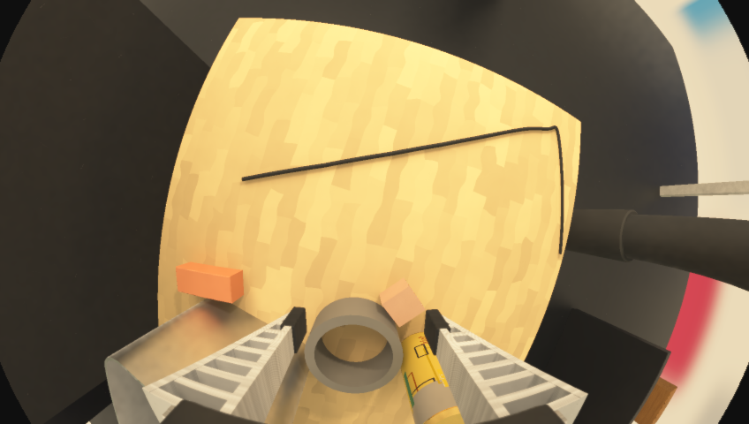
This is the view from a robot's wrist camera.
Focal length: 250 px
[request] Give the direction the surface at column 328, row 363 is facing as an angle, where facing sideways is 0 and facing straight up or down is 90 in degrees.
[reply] about 0 deg
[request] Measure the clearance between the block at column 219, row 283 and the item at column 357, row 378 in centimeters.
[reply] about 9 centimeters
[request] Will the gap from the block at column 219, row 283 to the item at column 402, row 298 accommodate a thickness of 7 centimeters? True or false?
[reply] true
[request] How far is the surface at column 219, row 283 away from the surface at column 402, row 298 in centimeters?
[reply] about 19 centimeters
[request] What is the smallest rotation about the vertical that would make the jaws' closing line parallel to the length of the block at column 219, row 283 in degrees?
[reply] about 2 deg
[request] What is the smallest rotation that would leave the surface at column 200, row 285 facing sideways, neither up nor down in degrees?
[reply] about 90 deg
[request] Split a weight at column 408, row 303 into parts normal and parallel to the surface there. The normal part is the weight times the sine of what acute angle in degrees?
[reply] about 90 deg
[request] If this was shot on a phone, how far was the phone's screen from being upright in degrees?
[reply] about 87 deg
